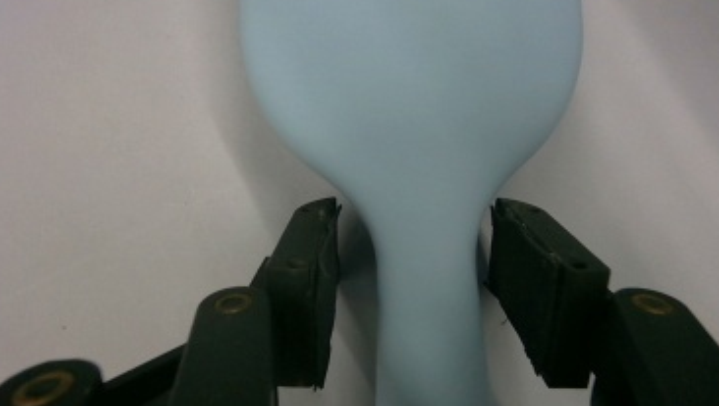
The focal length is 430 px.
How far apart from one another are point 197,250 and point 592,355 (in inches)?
3.63

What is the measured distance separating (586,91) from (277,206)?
92 millimetres

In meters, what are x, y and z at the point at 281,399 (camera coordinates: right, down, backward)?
(-0.019, 0.048, -0.104)

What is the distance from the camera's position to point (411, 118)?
71 millimetres

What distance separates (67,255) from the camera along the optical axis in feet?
0.37

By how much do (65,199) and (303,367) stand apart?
0.288 feet

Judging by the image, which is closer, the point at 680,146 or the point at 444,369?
the point at 444,369

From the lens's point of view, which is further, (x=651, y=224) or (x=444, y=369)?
(x=651, y=224)

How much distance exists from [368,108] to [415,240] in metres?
0.02

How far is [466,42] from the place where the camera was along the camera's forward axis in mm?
72

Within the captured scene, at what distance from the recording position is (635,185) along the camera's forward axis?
0.372ft

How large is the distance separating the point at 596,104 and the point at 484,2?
0.07 metres

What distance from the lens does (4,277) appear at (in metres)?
0.11

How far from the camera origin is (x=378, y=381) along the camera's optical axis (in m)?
0.08

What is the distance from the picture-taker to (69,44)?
0.12 metres

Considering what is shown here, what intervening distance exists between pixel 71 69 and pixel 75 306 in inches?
2.54

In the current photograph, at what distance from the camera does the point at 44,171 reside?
0.381ft

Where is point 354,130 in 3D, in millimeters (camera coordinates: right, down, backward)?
(-1, -12, -72)

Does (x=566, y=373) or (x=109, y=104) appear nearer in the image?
(x=566, y=373)

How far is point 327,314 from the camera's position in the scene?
7.5cm

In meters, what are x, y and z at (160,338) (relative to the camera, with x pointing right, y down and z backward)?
(-0.050, 0.034, -0.109)
